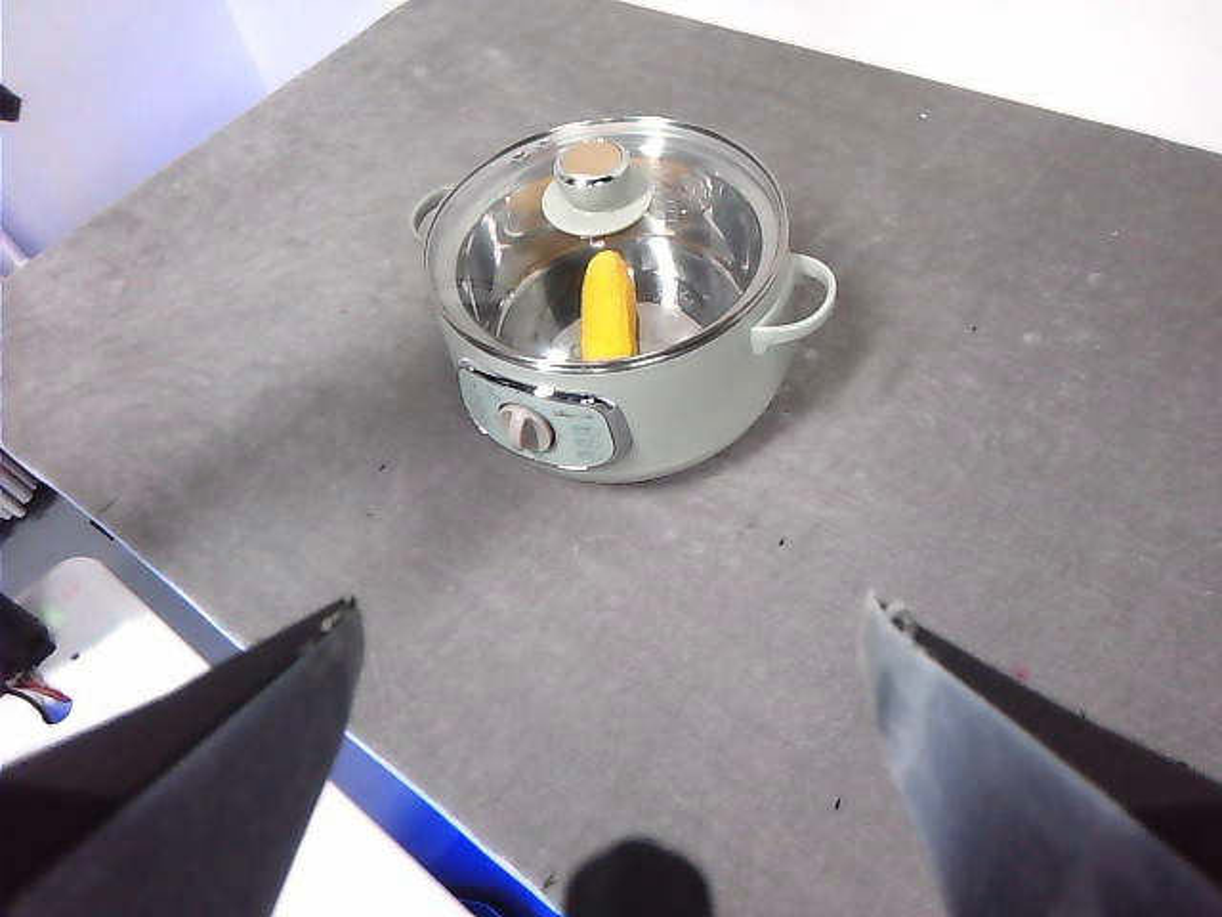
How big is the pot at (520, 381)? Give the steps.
True size ≈ 23.3 cm
Opposite edges: (459, 376), (786, 213)
Size in the image = √((786 − 459)² + (376 − 213)²) = 365 px
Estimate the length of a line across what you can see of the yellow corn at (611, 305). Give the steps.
True size ≈ 3.9 cm
Opposite edges: (581, 305), (636, 305)
Size in the image = 636 − 581 = 55 px
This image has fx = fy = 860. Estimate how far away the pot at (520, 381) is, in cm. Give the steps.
Depth = focal length × true size / size in the image = 860 × 23.3 / 365 = 54.9 cm
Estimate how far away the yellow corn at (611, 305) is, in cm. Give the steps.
Depth = focal length × true size / size in the image = 860 × 3.9 / 55 = 61.0 cm
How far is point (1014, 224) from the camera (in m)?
0.71
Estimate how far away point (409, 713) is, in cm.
52.8
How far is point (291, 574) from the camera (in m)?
0.59
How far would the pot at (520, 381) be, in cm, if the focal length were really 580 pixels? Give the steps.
Depth = focal length × true size / size in the image = 580 × 23.3 / 365 = 37.0 cm
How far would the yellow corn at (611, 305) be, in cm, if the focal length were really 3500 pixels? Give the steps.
Depth = focal length × true size / size in the image = 3500 × 3.9 / 55 = 248.2 cm
